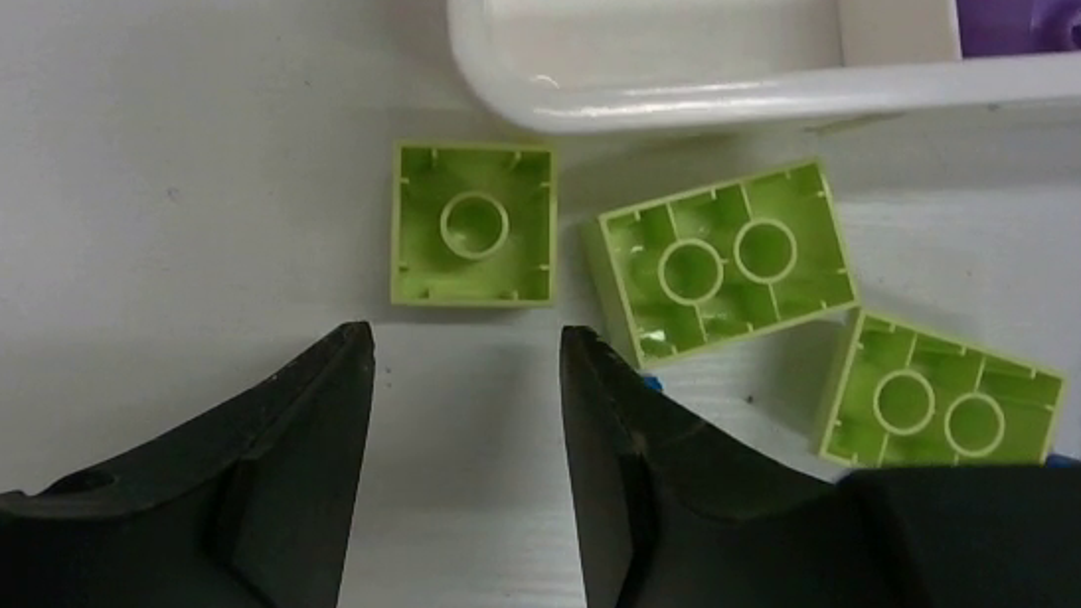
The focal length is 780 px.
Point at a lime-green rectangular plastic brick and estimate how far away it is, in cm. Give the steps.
Location: (473, 206)
Endpoints: (394, 223), (554, 227)
Apparent size = √((554 − 394)² + (227 − 223)²) = 160 px
Physical size ≈ 3.1 cm
Depth = focal length × physical size ÷ apparent size = 780 × 3.1 ÷ 160 = 15.1 cm
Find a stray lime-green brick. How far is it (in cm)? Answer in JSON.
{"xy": [917, 395], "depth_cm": 15.8}
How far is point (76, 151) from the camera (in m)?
0.163
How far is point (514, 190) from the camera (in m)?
0.152
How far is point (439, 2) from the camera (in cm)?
17.1
